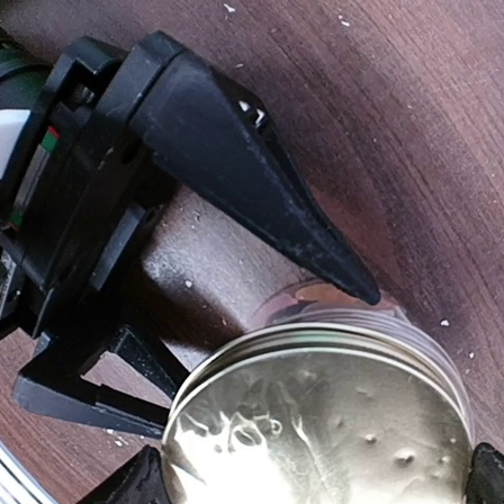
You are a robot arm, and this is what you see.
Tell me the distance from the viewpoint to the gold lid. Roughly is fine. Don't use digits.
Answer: three inches
